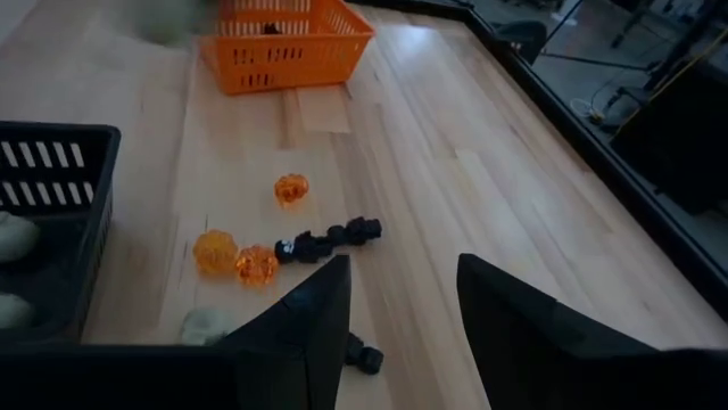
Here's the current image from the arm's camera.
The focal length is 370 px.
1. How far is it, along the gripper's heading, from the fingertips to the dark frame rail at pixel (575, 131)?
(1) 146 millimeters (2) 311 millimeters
(2) 311 millimeters
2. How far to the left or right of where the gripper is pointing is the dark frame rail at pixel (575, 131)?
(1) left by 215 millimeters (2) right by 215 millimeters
(2) right by 215 millimeters
